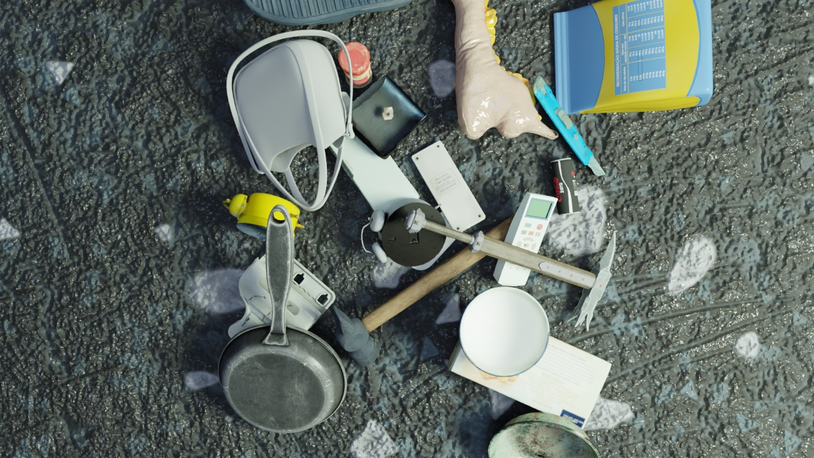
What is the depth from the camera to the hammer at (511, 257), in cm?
80.4
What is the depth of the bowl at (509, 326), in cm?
78.6
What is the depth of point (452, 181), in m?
0.855
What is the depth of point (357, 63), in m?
0.803
